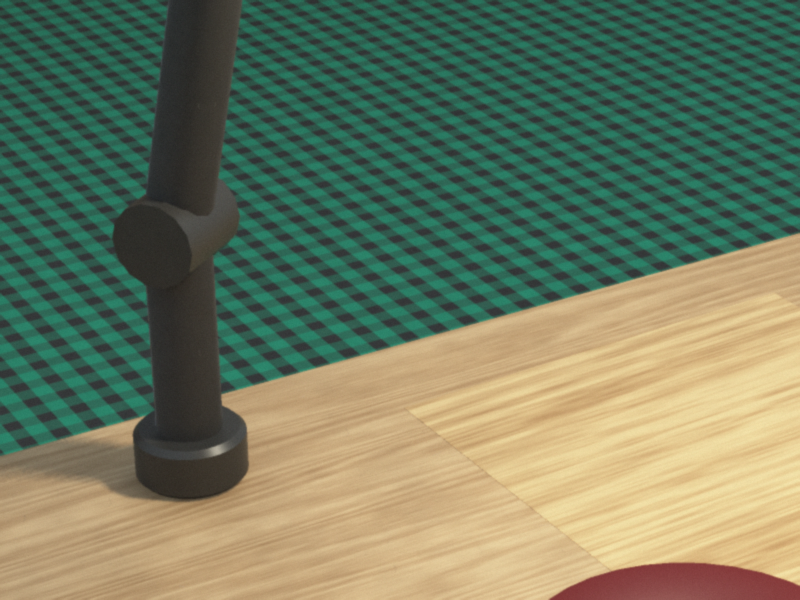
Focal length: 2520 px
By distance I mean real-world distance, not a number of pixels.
**Now find how far the spot at pixel <730, 283> is from the spot at pixel <707, 580>. A rough figure will do. Write numbers in words.**
Forty-two centimetres.

**Now find how far the spot at pixel <699, 588> is from the spot at pixel <181, 439>. A rough figure will do. Write numbers in words.**
Thirty-four centimetres.

**Now find how far the spot at pixel <181, 412> is from the spot at pixel <356, 403>. A rough figure will do. Write numbers in words.**
Sixteen centimetres.

**How far is the spot at pixel <699, 588> from where the picture was taken? A rough figure will do. Write numbers in words.**
One hundred forty-seven centimetres.

**Tell me the distance from the viewpoint to the spot at pixel <356, 403>. A rough figure will do. Write numbers in words.**
One hundred seventy centimetres.

**distance from camera to the spot at pixel <181, 412>? A rough figure will do. Write numbers in words.**
One hundred fifty-eight centimetres.

**does the camera sit more than 95 centimetres from the spot at pixel <707, 580>
(Y/N)**
Y.

**If I'm looking through this camera, how far away is the spot at pixel <730, 283>? A rough figure will do. Write numbers in words.**
One hundred eighty-six centimetres.

